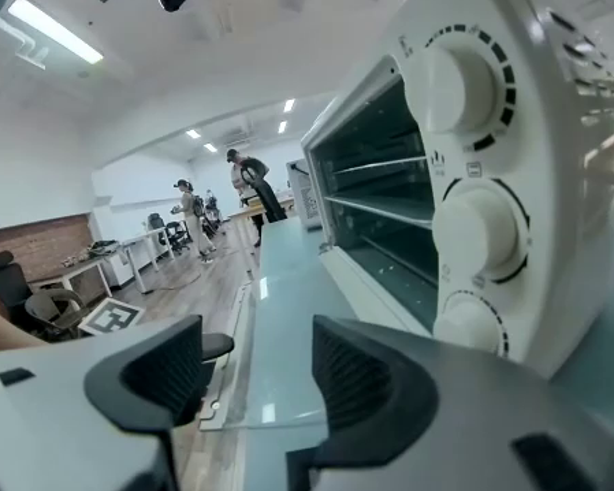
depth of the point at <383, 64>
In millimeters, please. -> The camera is 103 mm from the point at <383, 64>.
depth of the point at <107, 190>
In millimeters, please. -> The camera is 2309 mm from the point at <107, 190>.
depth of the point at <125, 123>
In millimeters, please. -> The camera is 1939 mm from the point at <125, 123>.
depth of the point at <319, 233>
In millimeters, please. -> The camera is 695 mm from the point at <319, 233>.
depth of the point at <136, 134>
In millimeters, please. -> The camera is 2041 mm from the point at <136, 134>.
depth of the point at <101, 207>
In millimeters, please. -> The camera is 2275 mm from the point at <101, 207>.
